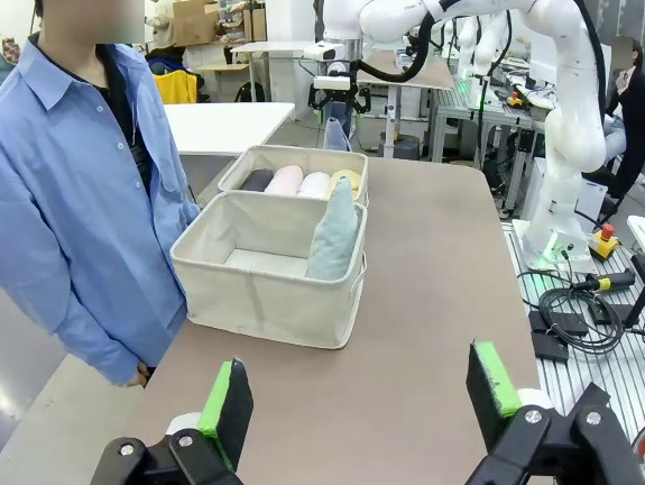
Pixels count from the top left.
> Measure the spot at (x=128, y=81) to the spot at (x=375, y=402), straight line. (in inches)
25.2 in.
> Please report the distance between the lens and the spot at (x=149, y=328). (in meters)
0.648 m.
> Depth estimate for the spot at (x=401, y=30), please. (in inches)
29.4 in.
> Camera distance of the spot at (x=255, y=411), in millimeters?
527 mm.
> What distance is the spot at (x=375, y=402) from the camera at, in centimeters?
54.0 cm.
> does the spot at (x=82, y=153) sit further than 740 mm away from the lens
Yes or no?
No.
